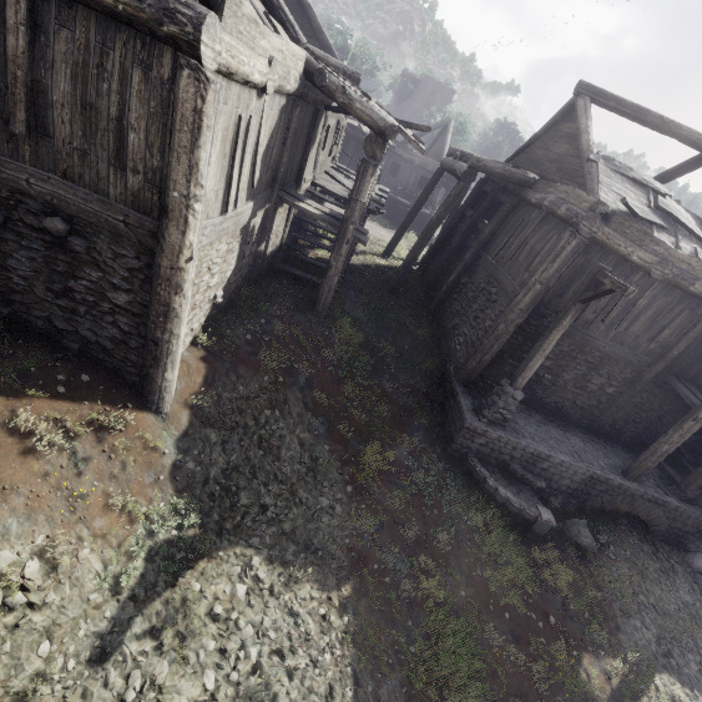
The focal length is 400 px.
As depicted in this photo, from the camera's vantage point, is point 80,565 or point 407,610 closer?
point 80,565

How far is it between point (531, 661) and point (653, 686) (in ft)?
11.0

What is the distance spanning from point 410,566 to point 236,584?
3.64 metres

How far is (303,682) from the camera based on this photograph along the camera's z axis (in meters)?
5.99

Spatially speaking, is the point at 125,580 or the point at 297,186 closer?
the point at 125,580

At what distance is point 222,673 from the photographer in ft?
18.6

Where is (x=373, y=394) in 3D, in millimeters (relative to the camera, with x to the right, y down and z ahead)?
(639, 1258, 11291)

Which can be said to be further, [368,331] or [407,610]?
[368,331]

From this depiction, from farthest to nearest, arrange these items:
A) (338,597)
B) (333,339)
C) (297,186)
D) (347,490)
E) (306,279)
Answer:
(306,279) > (297,186) > (333,339) > (347,490) > (338,597)

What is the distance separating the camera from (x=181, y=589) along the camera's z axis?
243 inches

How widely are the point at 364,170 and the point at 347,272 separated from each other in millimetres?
6277

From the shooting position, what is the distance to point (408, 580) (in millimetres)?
7948

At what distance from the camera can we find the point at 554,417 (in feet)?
44.2

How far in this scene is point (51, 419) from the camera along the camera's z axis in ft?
18.6

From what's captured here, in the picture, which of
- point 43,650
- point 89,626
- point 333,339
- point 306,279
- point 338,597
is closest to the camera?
point 43,650

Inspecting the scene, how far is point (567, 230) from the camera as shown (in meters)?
10.9

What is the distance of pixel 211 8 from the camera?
5200mm

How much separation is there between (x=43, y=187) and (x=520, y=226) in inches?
504

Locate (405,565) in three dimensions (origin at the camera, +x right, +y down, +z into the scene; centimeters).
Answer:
(115, 449, 814)

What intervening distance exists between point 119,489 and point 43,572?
4.52 feet

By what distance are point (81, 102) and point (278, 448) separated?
21.5 feet

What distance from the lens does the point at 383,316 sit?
1468cm

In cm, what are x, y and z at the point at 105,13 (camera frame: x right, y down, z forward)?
(-281, -386, 474)
